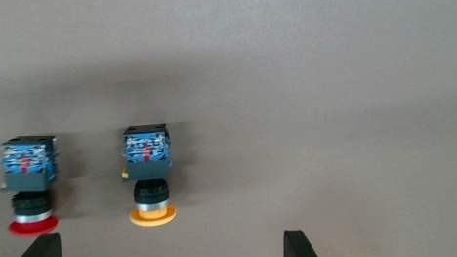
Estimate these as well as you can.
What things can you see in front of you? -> I see two push-button switches, one with a red cap and one with a yellow-orange cap, on a plain grey surface, plus two dark gripper fingertips at the bottom edge.
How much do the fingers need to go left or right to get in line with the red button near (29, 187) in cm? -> left by 12.3
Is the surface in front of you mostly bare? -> Yes, it's mostly bare.
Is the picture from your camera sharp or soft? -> It is somewhat soft and low in detail, though the main objects can still be made out.
